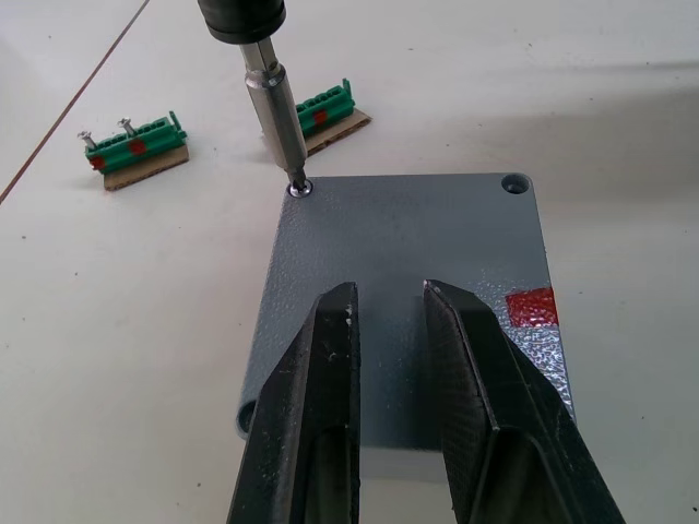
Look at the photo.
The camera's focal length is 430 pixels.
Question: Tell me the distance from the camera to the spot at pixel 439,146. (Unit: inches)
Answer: 8.4

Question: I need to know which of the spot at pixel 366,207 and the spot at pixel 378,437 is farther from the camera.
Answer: spot at pixel 366,207

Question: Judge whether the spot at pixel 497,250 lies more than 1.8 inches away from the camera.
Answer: Yes.

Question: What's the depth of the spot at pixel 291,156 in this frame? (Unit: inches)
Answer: 4.6

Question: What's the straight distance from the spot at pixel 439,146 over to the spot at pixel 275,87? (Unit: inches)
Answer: 5.1

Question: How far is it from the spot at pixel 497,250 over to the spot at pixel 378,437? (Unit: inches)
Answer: 2.2

